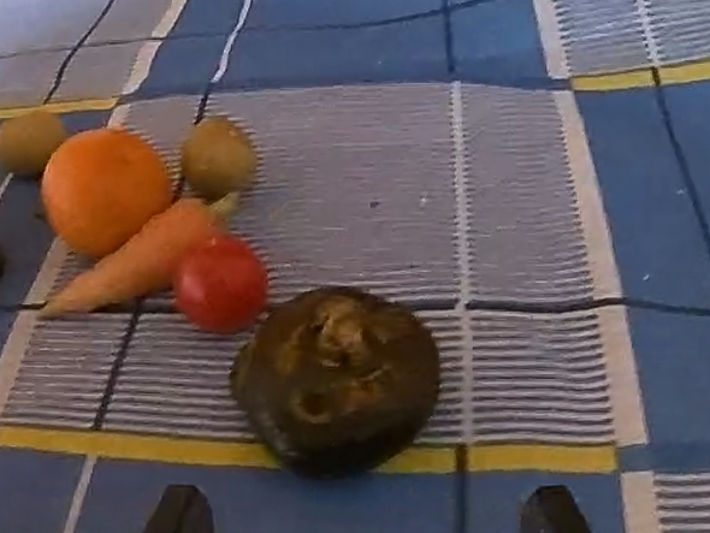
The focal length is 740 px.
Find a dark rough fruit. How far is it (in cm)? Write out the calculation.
Location: (337, 378)
Edge pixels: (257, 433), (422, 322)
Apparent size = √((422 - 257)² + (433 - 322)²) = 199 px
True size ≈ 4.5 cm
Depth = focal length · true size / apparent size = 740 · 4.5 / 199 = 16.7 cm
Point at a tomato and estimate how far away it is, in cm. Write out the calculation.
Location: (217, 280)
Edge pixels: (189, 318), (254, 253)
Apparent size = √((254 - 189)² + (318 - 253)²) = 92 px
True size ≈ 2.5 cm
Depth = focal length · true size / apparent size = 740 · 2.5 / 92 = 20.1 cm
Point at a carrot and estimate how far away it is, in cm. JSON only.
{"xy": [143, 264], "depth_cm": 20.4}
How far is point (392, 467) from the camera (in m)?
0.17
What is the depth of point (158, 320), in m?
0.21
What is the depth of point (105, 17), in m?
0.33
